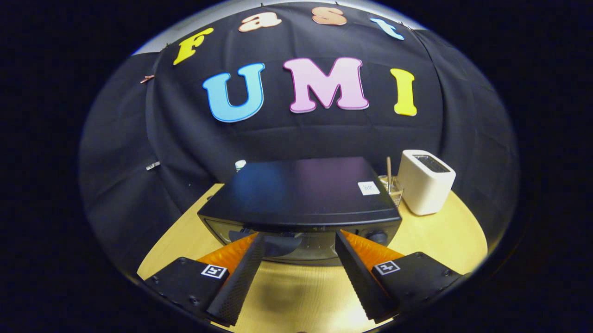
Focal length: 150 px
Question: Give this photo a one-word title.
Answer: Gripper

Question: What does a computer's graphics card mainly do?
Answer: It processes and produces the images shown on the screen.

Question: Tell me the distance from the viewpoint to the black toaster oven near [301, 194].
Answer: 9.4 in

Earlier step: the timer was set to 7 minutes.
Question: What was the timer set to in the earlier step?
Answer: The timer was set to 7 minutes.

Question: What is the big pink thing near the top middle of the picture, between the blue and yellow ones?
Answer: It is a letter M.

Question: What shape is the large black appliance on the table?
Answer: It is a rectangular box shape.

